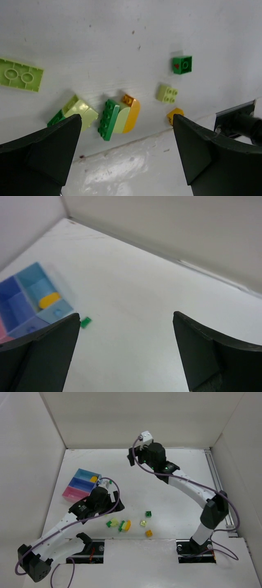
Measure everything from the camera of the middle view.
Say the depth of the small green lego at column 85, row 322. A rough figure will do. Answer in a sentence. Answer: The range from the camera to the small green lego at column 85, row 322 is 44 centimeters.
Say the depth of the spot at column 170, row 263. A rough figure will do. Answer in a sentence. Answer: The range from the camera to the spot at column 170, row 263 is 52 centimeters.
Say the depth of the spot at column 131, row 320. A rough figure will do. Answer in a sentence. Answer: The range from the camera to the spot at column 131, row 320 is 44 centimeters.
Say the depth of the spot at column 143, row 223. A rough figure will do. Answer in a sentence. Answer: The range from the camera to the spot at column 143, row 223 is 51 centimeters.
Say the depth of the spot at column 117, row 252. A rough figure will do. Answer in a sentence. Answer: The range from the camera to the spot at column 117, row 252 is 55 centimeters.
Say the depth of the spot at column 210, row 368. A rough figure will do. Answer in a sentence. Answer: The range from the camera to the spot at column 210, row 368 is 8 centimeters.
